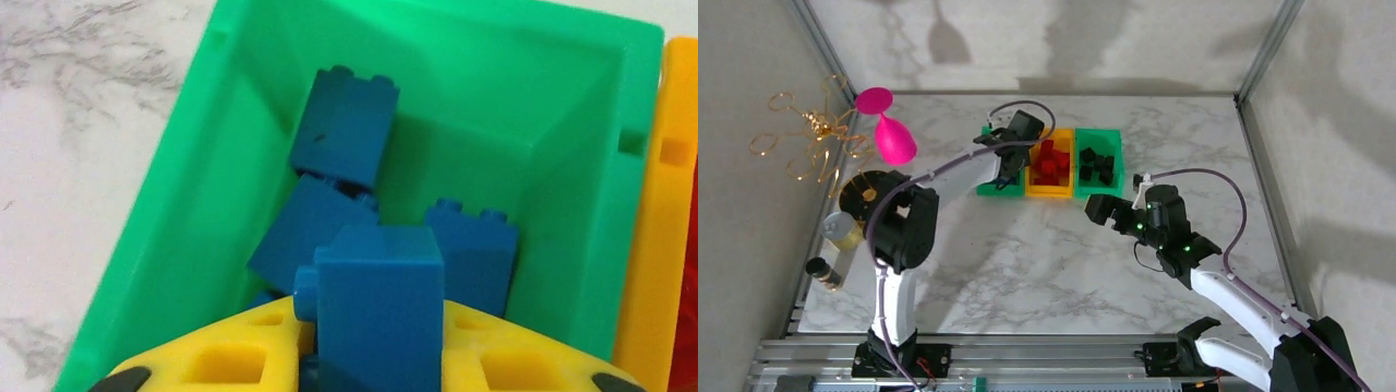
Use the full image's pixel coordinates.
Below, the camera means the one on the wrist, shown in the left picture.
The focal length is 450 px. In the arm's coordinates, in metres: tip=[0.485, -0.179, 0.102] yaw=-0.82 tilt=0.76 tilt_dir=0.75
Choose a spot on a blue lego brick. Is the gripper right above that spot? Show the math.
Blue lego brick: pixel (379, 290)
Spot straight below the gripper: (370, 323)
Error right in the picture: about 0.002 m
Error up in the picture: about 0.006 m
Picture right, in the arm's axes = (cos(yaw), sin(yaw)) = (cos(-0.82), sin(-0.82)) = (0.682, -0.731)
Picture up, in the arm's axes = (-sin(yaw), cos(yaw)) = (0.731, 0.682)
Move = error right * picture right + error up * picture up = 0.002 * (0.682, -0.731) + 0.006 * (0.731, 0.682) = (0.006, 0.003) m
New position = tip + move = (0.485, -0.179) + (0.006, 0.003) = (0.491, -0.176) m
Distance to move = sqrt(0.006^2 + 0.003^2) = 0.007 m
Lined up (within 0.02 m)? 0.007 < 0.02, so yes
